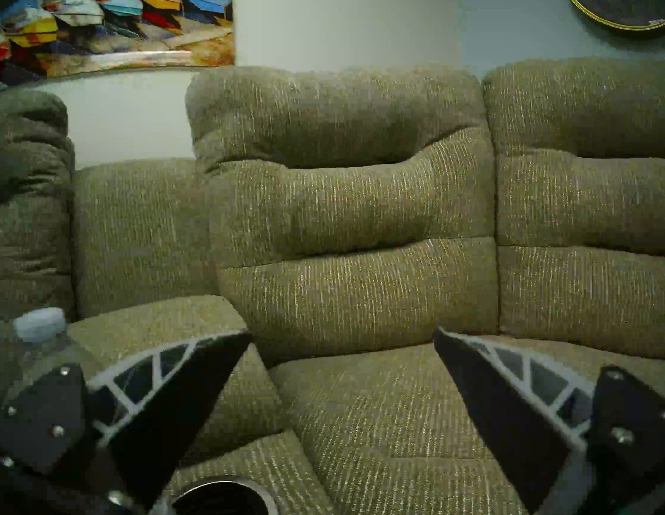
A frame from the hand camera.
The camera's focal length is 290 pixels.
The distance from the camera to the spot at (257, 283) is 23.0 inches.
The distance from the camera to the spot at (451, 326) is 23.5 inches.
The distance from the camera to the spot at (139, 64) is 30.7 inches.
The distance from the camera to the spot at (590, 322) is 19.2 inches.
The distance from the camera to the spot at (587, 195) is 20.0 inches.
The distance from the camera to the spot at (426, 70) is 25.5 inches.
